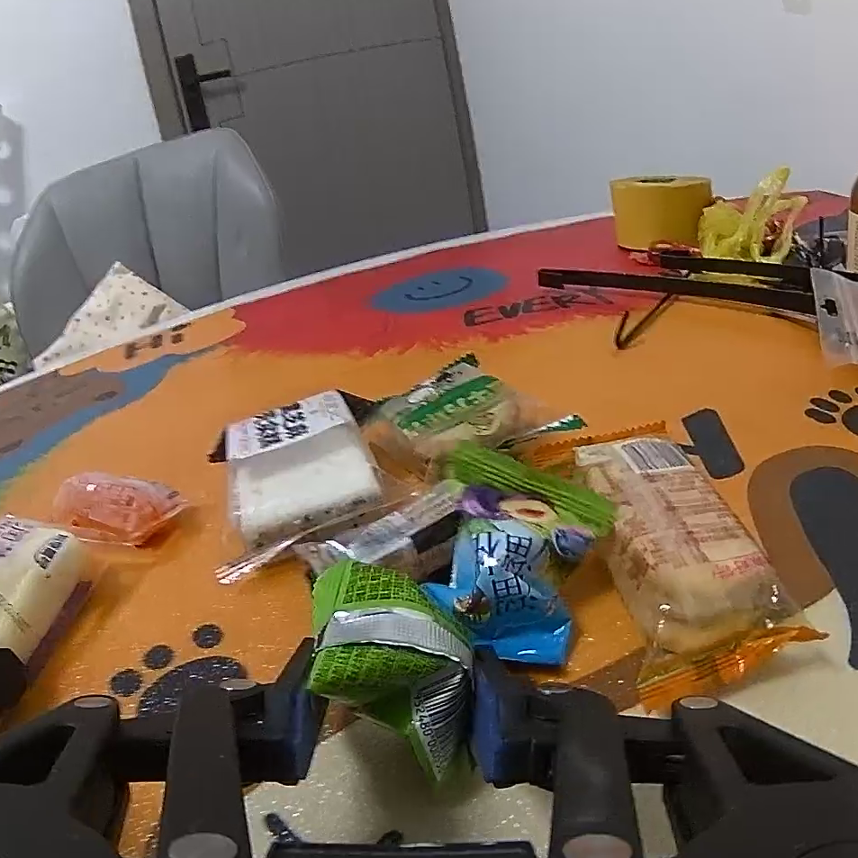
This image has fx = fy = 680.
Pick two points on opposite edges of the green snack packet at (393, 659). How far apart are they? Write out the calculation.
Physical span ~ 2.5 cm
Edge pixels: (358, 707), (433, 605)
Apparent span = sqrt((433 - 358)**2 + (707 - 605)**2) = 127 px
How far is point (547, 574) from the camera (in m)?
0.18
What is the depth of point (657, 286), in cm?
37.5
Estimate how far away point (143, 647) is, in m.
0.21
